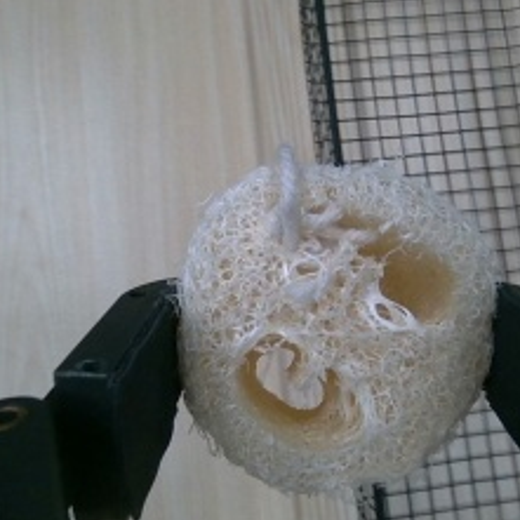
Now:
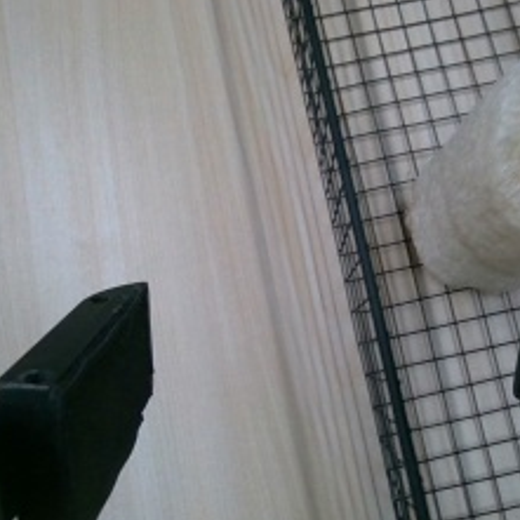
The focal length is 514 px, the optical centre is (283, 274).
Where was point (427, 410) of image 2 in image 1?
hidden
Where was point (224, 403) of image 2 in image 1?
hidden
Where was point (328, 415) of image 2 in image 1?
hidden
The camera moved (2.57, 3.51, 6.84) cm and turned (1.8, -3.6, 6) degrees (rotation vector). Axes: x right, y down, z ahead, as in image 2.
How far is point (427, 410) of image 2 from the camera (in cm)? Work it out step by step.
Same point in image 1: hidden, so can't triangulate
Estimated depth ≈ 21.6 cm
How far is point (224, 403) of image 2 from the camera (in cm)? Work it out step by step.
Same point in image 1: hidden, so can't triangulate
Estimated depth ≈ 21.9 cm
